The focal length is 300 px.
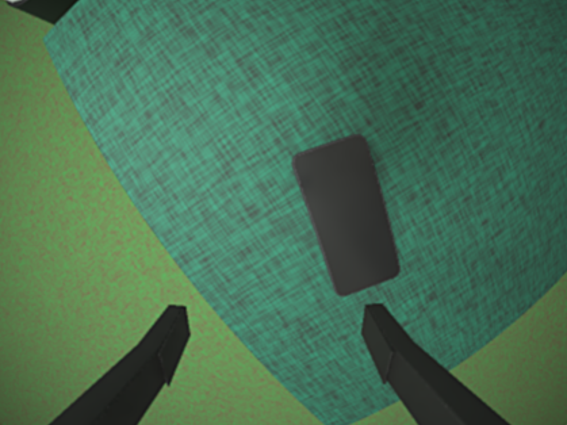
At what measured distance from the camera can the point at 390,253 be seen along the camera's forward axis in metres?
0.27

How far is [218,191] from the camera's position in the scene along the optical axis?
0.26 metres

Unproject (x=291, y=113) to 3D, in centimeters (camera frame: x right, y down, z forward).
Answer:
(0.7, -8.7, 24.8)

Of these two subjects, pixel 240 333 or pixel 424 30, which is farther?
pixel 240 333

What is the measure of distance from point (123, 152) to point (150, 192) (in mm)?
49

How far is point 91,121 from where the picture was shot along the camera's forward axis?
24.3cm

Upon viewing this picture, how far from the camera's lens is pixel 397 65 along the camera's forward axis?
238 mm

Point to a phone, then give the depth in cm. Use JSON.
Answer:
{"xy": [348, 213], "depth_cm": 25.9}

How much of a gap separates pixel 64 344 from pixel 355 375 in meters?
1.78

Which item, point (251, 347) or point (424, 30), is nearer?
point (424, 30)

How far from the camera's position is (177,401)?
1357mm

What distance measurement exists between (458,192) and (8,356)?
272.7 centimetres

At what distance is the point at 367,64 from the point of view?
238mm

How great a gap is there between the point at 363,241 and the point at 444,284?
0.12 metres

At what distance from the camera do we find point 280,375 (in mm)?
310

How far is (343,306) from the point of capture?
0.29m

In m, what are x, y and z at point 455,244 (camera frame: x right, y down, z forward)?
(0.183, 0.033, 0.277)
